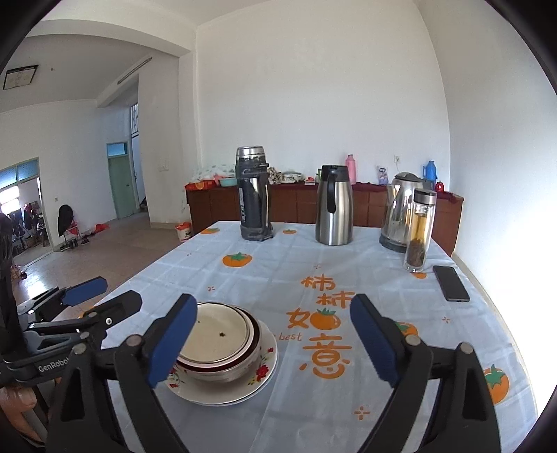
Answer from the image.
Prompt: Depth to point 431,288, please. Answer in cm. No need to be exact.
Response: Roughly 40 cm.

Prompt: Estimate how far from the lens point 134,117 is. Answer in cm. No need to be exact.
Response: 459 cm or so.

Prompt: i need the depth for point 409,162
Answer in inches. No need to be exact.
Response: Maybe 83 in.

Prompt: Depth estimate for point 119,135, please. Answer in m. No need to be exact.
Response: Roughly 4.45 m from the viewpoint.

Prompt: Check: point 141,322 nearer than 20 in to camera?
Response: Yes.

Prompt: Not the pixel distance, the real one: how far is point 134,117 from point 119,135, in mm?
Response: My estimate is 705 mm.

